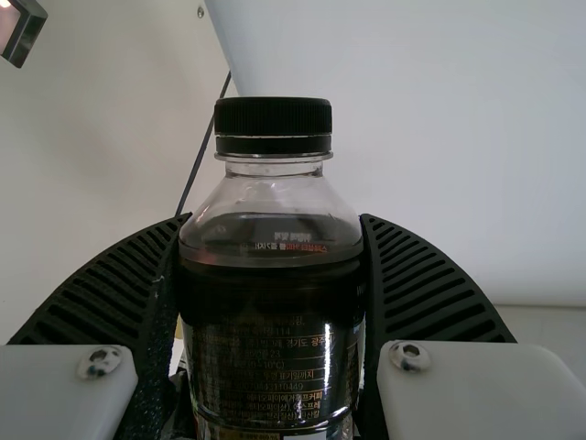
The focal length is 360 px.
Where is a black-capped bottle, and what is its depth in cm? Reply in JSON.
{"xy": [269, 322], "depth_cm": 9.3}
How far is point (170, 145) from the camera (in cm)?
50.4
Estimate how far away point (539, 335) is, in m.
1.112
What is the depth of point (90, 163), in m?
0.364
